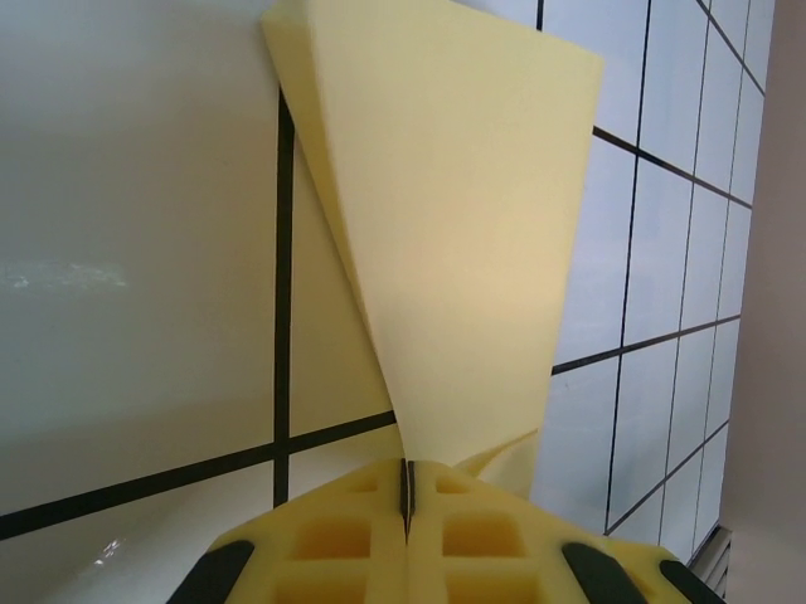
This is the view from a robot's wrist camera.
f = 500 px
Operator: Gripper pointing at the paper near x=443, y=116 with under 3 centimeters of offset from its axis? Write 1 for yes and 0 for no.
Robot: 0
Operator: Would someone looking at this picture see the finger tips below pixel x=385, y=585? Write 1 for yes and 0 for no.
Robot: 0.
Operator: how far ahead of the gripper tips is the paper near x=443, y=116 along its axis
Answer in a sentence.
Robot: The fingertips would draw even with the paper near x=443, y=116 after a forward move of 0.07 meters.
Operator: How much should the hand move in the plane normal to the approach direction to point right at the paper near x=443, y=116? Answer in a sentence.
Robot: To line the gripper up with the paper near x=443, y=116 in its own frame, it should move 0.01 meters to the right and 0.06 meters up.
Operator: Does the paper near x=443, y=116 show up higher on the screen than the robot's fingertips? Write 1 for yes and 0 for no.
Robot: 1.
